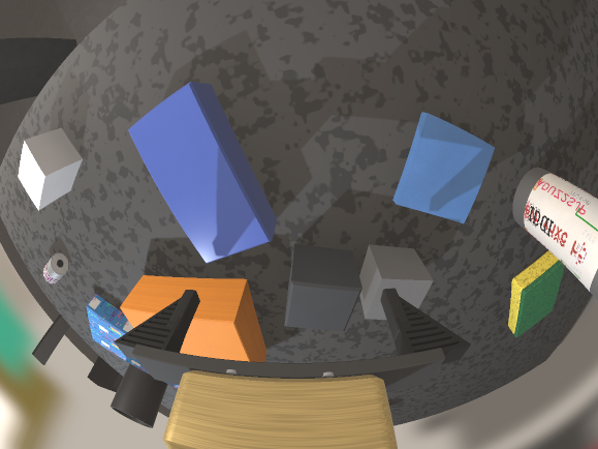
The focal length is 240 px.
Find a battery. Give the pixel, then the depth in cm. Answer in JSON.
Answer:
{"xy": [56, 268], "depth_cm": 16.2}

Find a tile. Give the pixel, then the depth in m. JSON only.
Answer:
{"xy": [443, 170], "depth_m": 0.122}

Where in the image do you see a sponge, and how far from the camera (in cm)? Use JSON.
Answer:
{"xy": [534, 293], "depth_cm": 15.0}

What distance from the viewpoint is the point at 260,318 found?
0.642 ft

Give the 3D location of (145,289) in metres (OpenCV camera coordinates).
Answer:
(-0.127, 0.052, 0.163)

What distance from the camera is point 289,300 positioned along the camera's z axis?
0.130 metres

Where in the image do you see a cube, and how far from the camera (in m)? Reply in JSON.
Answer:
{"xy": [391, 274], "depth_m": 0.129}

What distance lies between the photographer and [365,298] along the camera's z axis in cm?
14.9

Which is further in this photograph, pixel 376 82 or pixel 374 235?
pixel 374 235

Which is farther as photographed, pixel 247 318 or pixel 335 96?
pixel 247 318

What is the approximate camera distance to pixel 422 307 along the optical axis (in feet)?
0.612

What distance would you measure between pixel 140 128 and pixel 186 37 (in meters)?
0.060

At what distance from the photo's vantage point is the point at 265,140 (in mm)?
127

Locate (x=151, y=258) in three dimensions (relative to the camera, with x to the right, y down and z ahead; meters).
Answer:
(-0.122, 0.027, 0.170)

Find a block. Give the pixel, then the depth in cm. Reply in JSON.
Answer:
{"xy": [321, 288], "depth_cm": 12.4}

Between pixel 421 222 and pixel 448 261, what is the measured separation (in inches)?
1.91

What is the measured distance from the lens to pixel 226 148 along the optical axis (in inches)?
4.22

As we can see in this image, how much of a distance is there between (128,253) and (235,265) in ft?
0.336

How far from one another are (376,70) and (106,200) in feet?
0.682

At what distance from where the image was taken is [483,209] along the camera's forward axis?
0.140 metres

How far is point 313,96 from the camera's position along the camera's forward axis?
4.51 inches

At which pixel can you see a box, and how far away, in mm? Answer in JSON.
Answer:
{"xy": [214, 320], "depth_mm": 138}
